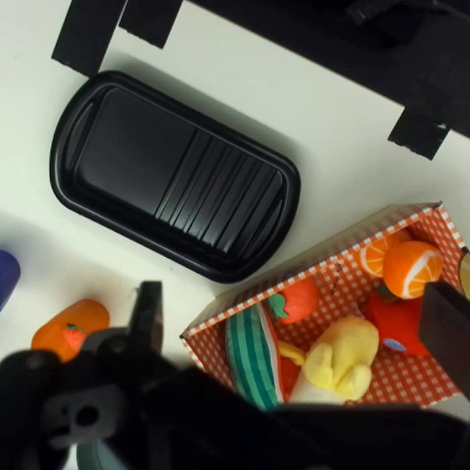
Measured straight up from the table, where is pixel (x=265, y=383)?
9.7 cm
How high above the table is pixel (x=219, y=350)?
6.4 cm
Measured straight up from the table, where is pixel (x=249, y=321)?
6.5 cm
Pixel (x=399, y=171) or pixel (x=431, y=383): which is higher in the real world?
pixel (x=431, y=383)
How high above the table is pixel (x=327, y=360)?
9.8 cm
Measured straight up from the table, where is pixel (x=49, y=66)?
0.0 cm
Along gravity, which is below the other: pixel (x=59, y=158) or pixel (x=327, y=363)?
pixel (x=59, y=158)
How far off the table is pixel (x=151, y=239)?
2.4 cm
